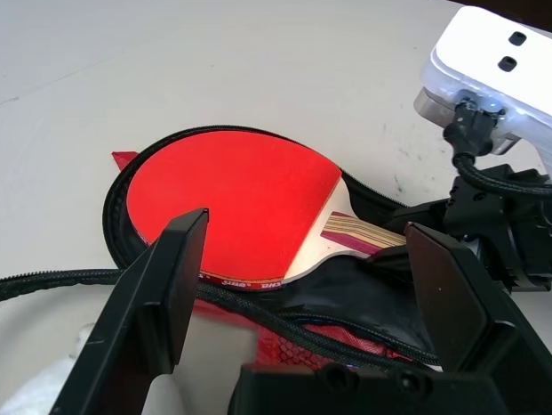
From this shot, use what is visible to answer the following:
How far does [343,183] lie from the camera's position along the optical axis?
27.4cm

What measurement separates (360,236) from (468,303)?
0.15 metres

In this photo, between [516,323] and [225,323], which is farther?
[225,323]

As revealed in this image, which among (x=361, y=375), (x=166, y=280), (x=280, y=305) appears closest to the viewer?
(x=361, y=375)

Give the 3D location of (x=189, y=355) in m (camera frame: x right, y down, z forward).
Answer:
(-0.052, 0.090, 0.213)

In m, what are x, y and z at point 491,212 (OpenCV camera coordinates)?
(0.107, 0.002, 0.173)

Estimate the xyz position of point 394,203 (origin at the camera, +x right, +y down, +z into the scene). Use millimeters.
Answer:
(97, -3, 287)

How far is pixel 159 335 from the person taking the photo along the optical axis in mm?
83

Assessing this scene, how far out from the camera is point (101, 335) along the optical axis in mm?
70

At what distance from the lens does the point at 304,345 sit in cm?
19.7

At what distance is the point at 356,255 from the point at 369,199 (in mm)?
68

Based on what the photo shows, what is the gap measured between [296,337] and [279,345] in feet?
0.04

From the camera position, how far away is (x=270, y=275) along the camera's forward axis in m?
0.22

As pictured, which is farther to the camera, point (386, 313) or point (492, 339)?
point (386, 313)

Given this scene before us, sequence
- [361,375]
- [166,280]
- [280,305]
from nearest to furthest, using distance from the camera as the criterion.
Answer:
1. [361,375]
2. [166,280]
3. [280,305]

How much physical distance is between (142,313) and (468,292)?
0.08 m

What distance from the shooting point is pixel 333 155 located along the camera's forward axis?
0.33 meters

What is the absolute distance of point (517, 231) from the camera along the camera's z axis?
16.9 cm

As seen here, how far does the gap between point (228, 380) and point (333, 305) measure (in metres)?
0.08

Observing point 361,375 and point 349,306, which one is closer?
point 361,375

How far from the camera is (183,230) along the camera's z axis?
0.340 feet

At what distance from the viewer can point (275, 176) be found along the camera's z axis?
27.5 centimetres
